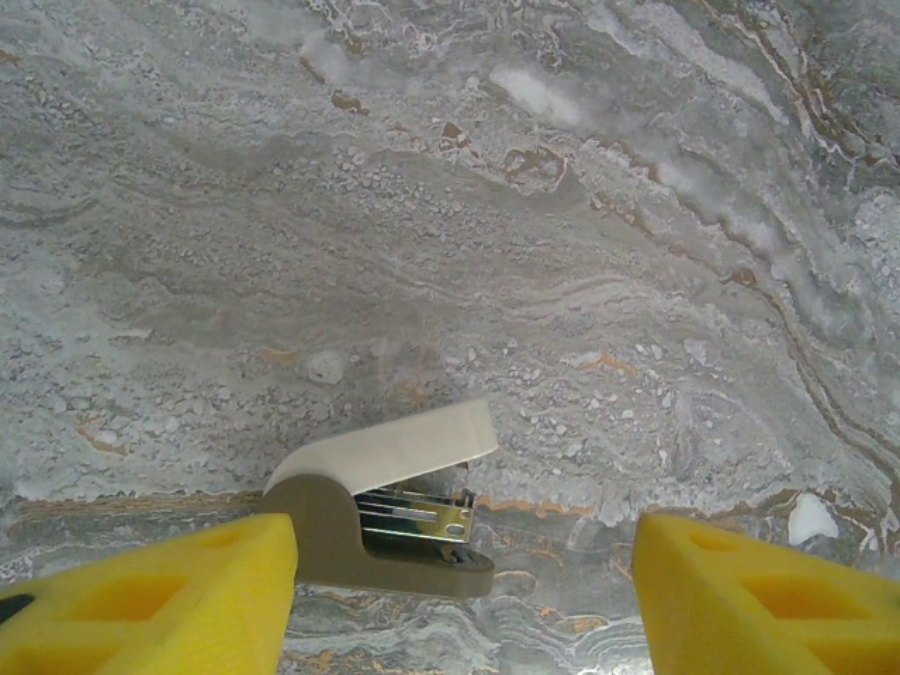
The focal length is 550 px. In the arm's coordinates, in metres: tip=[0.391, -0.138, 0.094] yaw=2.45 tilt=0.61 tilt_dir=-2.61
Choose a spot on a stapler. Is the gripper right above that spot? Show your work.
Stapler: pixel (373, 535)
Spot straight below the gripper: (415, 495)
Gap right in the picture ≈ -0.012 m
Gap up in the picture ≈ -0.010 m
Picture right, in the arm's axes = (cos(yaw), sin(yaw)) = (cos(2.45), sin(2.45)) = (-0.770, 0.638)
Picture up, in the arm's axes = (-sin(yaw), cos(yaw)) = (-0.638, -0.770)
Move = gap right × picture right + gap up × picture up = -0.012 × (-0.770, 0.638) + (-0.010) × (-0.638, -0.770) = (0.016, 0.000) m
New position = tip + move = (0.391, -0.138) + (0.016, 0.000) = (0.407, -0.138) m
Length of the move = √(0.016² + 0.000²) = 0.016 m
Lined up (within 0.02 m)? 0.016 < 0.02, so yes
